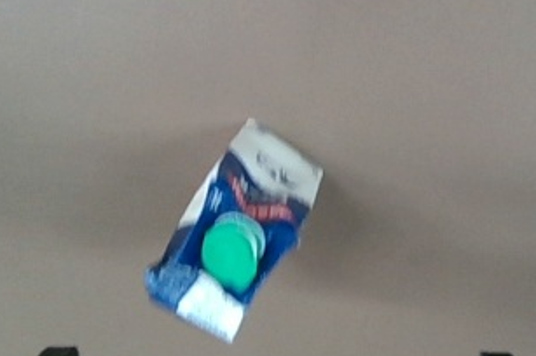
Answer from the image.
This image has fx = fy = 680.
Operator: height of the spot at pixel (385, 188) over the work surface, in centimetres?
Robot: 0.0 cm.
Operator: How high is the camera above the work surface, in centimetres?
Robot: 53.9 cm.
